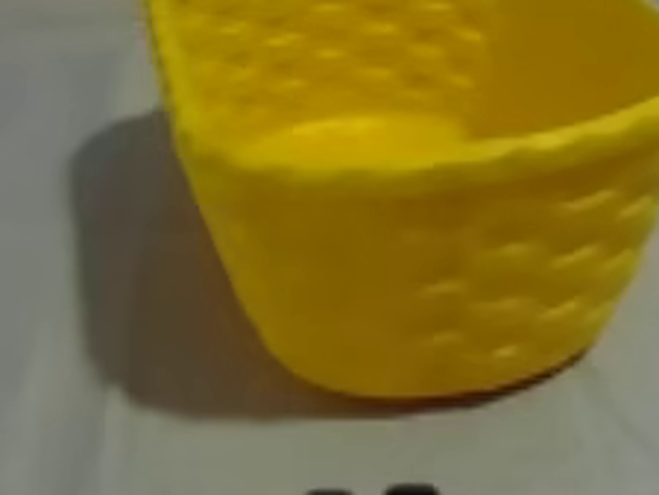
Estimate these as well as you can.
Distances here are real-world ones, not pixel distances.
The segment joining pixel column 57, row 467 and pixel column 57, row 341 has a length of 7.1cm.
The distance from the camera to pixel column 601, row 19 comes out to 45.8cm.
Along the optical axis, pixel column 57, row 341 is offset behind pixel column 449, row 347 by 6.2cm.
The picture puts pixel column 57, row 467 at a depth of 39.1cm.
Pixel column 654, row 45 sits 41.9cm from the camera.
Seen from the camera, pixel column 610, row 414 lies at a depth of 40.4cm.
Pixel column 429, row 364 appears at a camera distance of 39.2cm.
